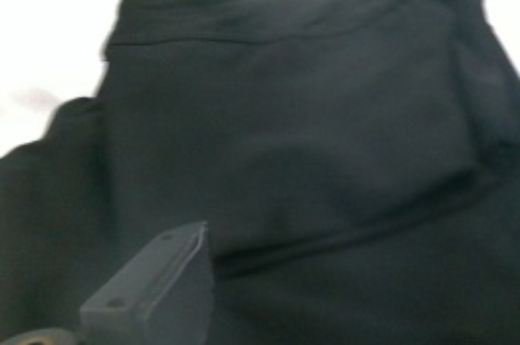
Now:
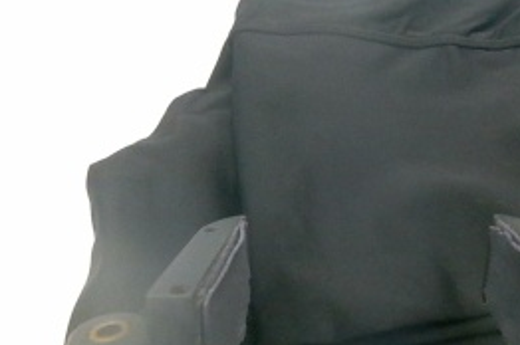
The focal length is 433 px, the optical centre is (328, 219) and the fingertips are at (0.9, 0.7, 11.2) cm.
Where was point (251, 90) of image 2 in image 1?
[122, 92]
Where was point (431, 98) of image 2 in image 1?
[278, 78]
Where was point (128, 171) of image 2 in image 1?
[18, 167]
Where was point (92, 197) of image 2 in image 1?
out of view
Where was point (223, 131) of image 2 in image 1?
[99, 127]
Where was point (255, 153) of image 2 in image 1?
[127, 139]
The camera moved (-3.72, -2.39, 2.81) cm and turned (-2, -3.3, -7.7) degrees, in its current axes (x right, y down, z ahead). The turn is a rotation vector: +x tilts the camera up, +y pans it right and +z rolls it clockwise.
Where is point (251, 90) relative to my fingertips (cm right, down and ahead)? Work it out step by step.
Match in image 1: (122, 92)
Lens distortion: small
Corrected for the turn = (122, 92) rotated by (2, 3.3, 7.7) degrees = (169, 54)
Parallax in x = 169 - 251 = -82 px
Pixels from centre = 169 - 328 = -159 px
Depth = (focal length * move right - pixels from centre * move ahead) / parallax = (433 * (-3.72) - (-159) * 2.81) / (-82) = (-1610.76 - (-446.79)) / (-82) = -1163.97 / (-82) = 14.2 cm
Right of the camera = (x - centre x) * depth / focal length = (251 - 328) * 14.2 / 433 = -2.5 cm
Down from the camera = (y - centre y) * depth / focal length = (90 - 219) * 14.2 / 433 = -4.2 cm
From the fingertips = (right, down, depth) - fingertips = (-2.5, -4.2, 14.2) - (0.9, 0.7, 11.2) = (-3.4, -4.9, 3.0) cm
Between the fingers? no
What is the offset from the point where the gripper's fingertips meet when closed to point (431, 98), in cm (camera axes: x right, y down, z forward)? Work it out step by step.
Match in image 1: (278, 78)
Lens distortion: small
Corrected for the turn = (278, 78) rotated by (2, 3.3, 7.7) degrees = (323, 58)
Parallax in x = 323 - 431 = -108 px
Pixels from centre = 323 - 328 = -5 px
Depth = (focal length * move right - pixels from centre * move ahead) / parallax = (433 * (-3.72) - (-5) * 2.81) / (-108) = (-1610.76 - (-14.05)) / (-108) = -1596.71 / (-108) = 14.8 cm
Right of the camera = (x - centre x) * depth / focal length = (431 - 328) * 14.8 / 433 = 3.5 cm
Down from the camera = (y - centre y) * depth / focal length = (98 - 219) * 14.8 / 433 = -4.1 cm
From the fingertips = (right, down, depth) - fingertips = (3.5, -4.1, 14.8) - (0.9, 0.7, 11.2) = (2.6, -4.8, 3.6) cm
Between the fingers? no
